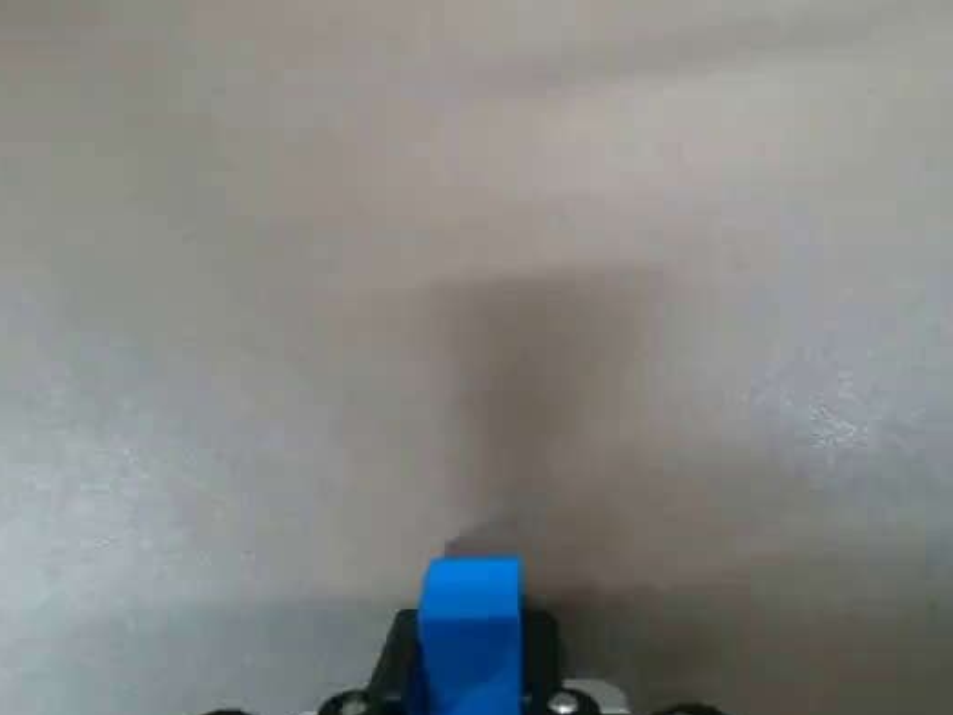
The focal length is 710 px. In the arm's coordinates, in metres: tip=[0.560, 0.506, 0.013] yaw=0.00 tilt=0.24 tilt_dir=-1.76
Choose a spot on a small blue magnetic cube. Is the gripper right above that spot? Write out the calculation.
Small blue magnetic cube: pixel (471, 601)
Going straight down, the gripper lands at: (481, 640)
Gap right in the picture ≈ 0.001 m
Gap up in the picture ≈ 0.023 m
Picture right, in the arm's axes = (cos(yaw), sin(yaw)) = (cos(0.00), sin(0.00)) = (1.000, 0.000)
Picture up, in the arm's axes = (-sin(yaw), cos(yaw)) = (0.000, 1.000)
Move = gap right × picture right + gap up × picture up = 0.001 × (1.000, 0.000) + 0.023 × (0.000, 1.000) = (0.001, 0.023) m
Target = tip + move = (0.560, 0.506) + (0.001, 0.023) = (0.561, 0.529) m
Length of the move = √(0.001² + 0.023²) = 0.023 m
Lined up (within 0.02 m)? 0.023 ≥ 0.02, so no
